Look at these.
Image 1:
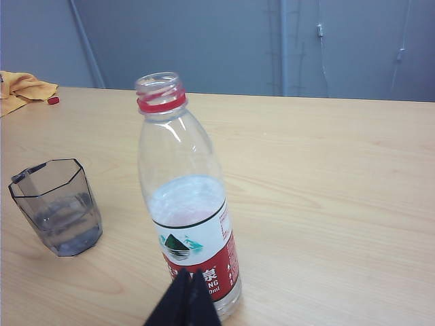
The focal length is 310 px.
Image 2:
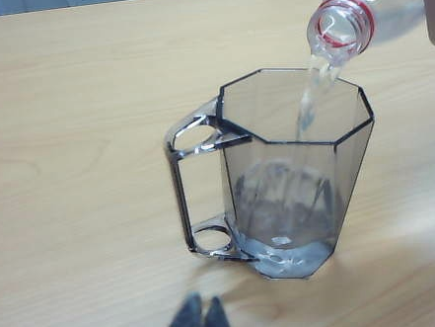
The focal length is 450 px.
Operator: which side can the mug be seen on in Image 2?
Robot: right
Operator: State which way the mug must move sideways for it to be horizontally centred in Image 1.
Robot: right
